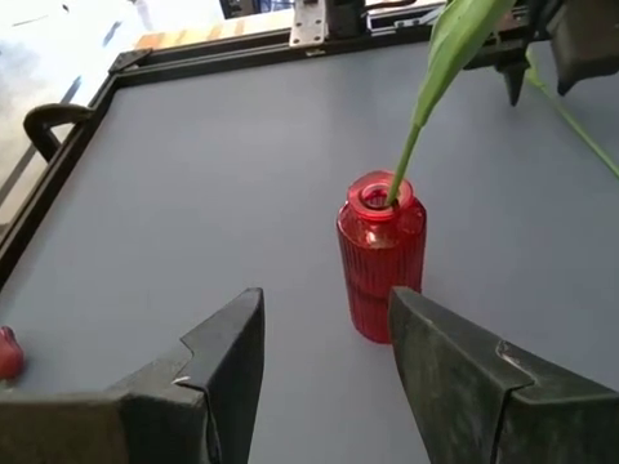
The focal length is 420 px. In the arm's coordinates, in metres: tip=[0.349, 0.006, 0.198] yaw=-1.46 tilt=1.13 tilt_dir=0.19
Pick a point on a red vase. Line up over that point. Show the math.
Red vase: at (379, 273)
Where the gripper would land: below the picture
Error right in the picture ≈ 0.024 m
Error up in the picture ≈ 0.091 m
Picture right, in the arm's axes = (cos(yaw), sin(yaw)) = (cos(-1.46), sin(-1.46)) = (0.111, -0.994)
Picture up, in the arm's axes = (-sin(yaw), cos(yaw)) = (0.994, 0.111)
Move = error right * picture right + error up * picture up = 0.024 * (0.111, -0.994) + 0.091 * (0.994, 0.111) = (0.093, -0.014) m
Goal = tip + move = (0.349, 0.006) + (0.093, -0.014) = (0.442, -0.008) m
Distance to move = sqrt(0.093^2 + (-0.014)^2) = 0.094 m
Lined up before moving (within 0.02 m)? 0.094 >= 0.02, so no
